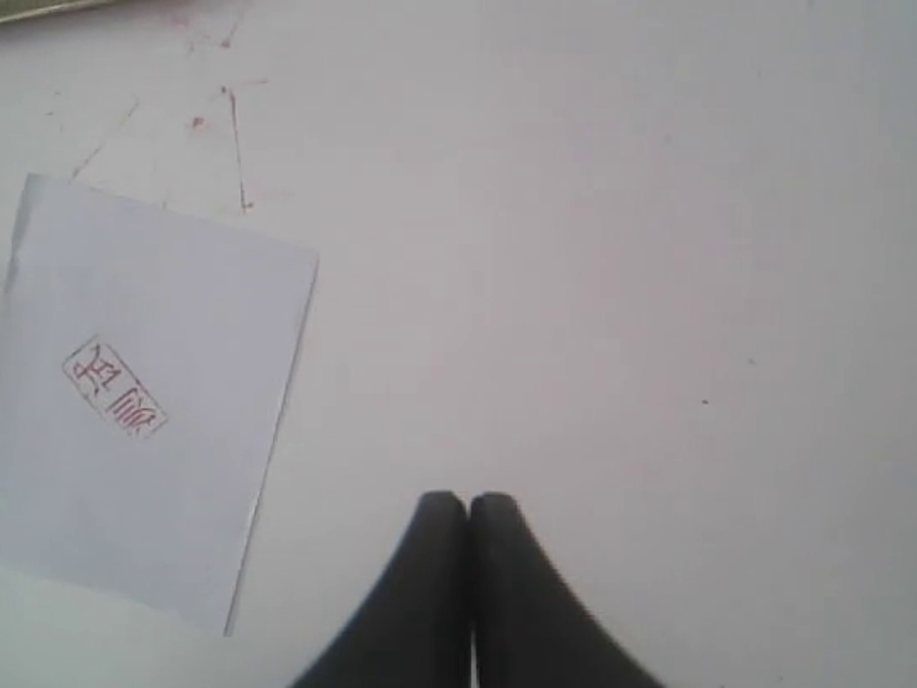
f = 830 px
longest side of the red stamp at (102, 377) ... 39 mm
